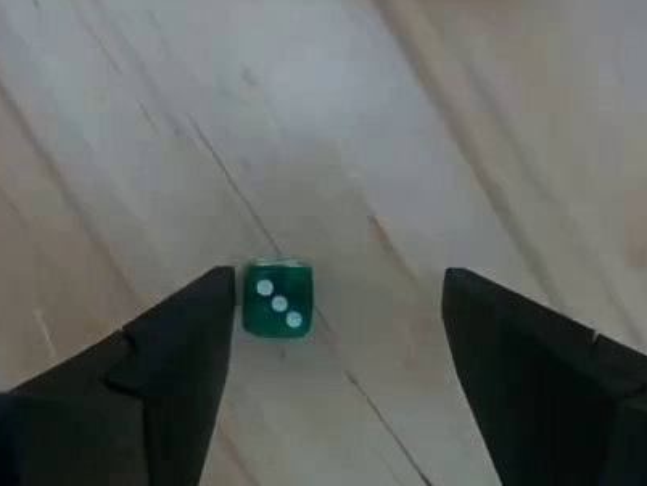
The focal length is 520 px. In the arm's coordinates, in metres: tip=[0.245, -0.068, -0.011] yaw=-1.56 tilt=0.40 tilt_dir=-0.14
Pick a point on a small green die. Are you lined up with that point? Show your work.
Small green die: pixel (279, 301)
Going straight down, the gripper lands at: (335, 283)
Gap right in the image ~ -0.013 m
Gap up in the image ~ -0.003 m
Image right, in the arm's axes = (cos(yaw), sin(yaw)) = (cos(-1.56), sin(-1.56)) = (0.011, -1.000)
Image up, in the arm's axes = (-sin(yaw), cos(yaw)) = (1.000, 0.011)
Move = gap right * image right + gap up * image up = -0.013 * (0.011, -1.000) + (-0.003) * (1.000, 0.011) = (-0.003, 0.013) m
Goal = tip + move = (0.245, -0.068) + (-0.003, 0.013) = (0.242, -0.055) m
Distance to move = sqrt((-0.003)**2 + 0.013**2) = 0.013 m
Lined up (within 0.02 m)? 0.013 < 0.02, so yes
